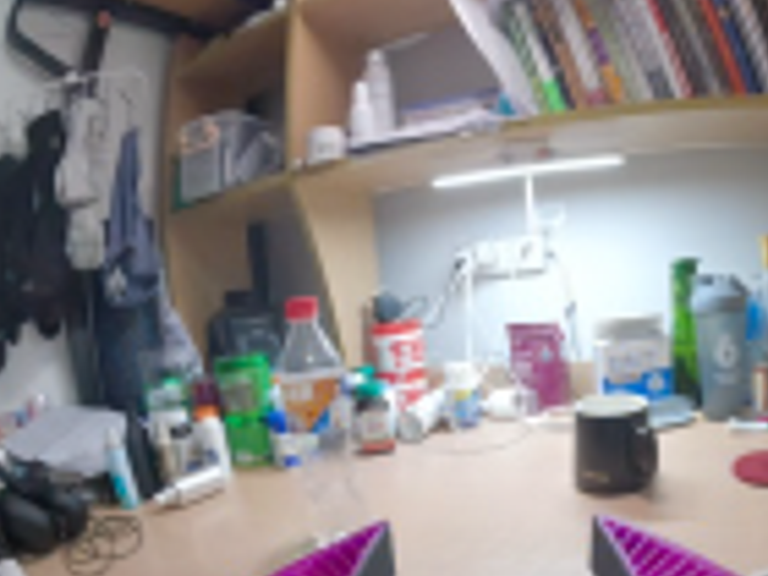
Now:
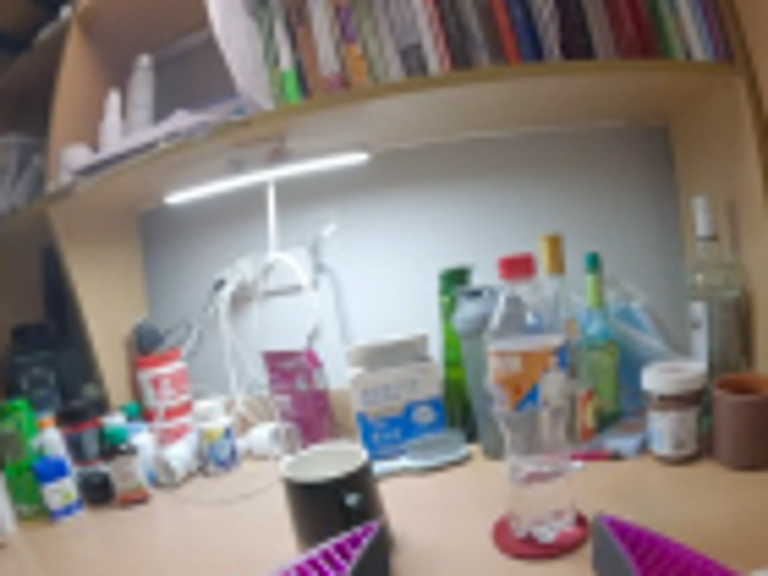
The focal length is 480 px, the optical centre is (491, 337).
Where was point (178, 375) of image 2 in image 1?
[417, 342]
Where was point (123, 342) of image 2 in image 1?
[359, 310]
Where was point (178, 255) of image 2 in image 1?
[406, 236]
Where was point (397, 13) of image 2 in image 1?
[639, 40]
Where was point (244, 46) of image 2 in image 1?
[499, 54]
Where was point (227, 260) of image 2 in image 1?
[464, 242]
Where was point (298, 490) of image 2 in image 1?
[589, 430]
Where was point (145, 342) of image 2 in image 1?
[385, 311]
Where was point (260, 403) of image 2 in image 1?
[498, 370]
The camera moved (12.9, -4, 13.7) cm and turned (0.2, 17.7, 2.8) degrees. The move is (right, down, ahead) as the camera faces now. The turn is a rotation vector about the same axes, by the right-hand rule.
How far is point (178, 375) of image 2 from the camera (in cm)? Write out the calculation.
In image 1: (417, 342)
Lens distortion: too large to triangulate
Depth ≈ 71.0 cm
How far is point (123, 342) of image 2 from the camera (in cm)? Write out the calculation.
In image 1: (359, 310)
Lens distortion: too large to triangulate
Depth ≈ 67.5 cm
